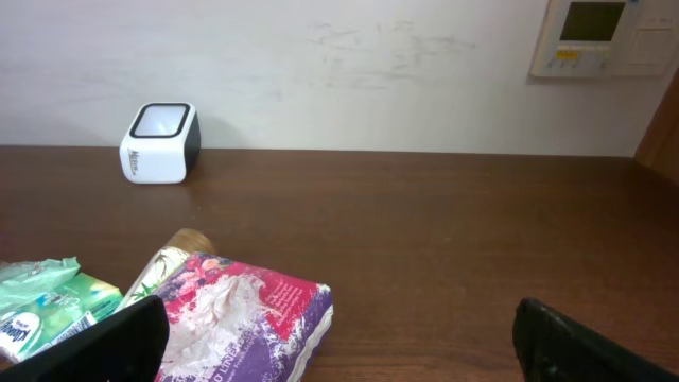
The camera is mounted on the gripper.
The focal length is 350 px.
Query: Lateral offset direction of the green packet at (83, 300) relative to the TCP: left or right?
Result: left
Query: What's the camera depth reading for the green packet in cm?
Result: approximately 27.3 cm
